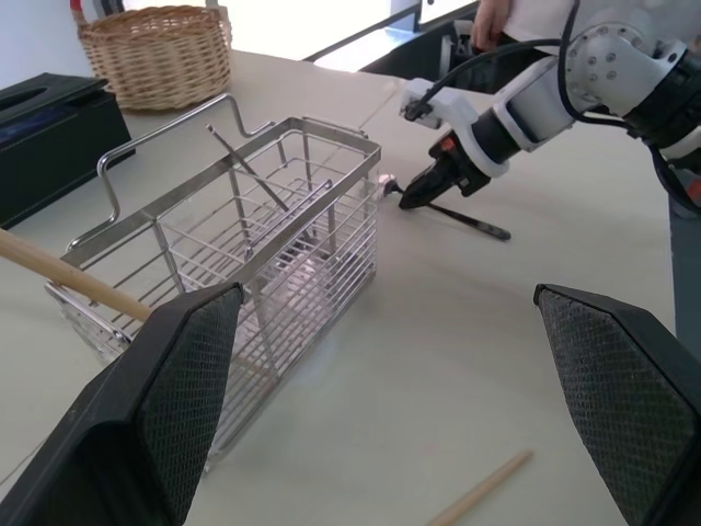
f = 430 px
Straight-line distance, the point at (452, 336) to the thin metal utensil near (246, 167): 7.9 in.
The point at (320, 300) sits 13.7 in from the camera.
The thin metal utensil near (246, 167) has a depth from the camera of 11.3 in.
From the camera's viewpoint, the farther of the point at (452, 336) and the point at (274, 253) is the point at (452, 336).
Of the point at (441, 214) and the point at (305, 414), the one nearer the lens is the point at (305, 414).
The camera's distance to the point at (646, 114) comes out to 11.6 in.
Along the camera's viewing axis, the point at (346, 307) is 14.3 in out.
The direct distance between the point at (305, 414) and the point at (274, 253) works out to 5.1 in.
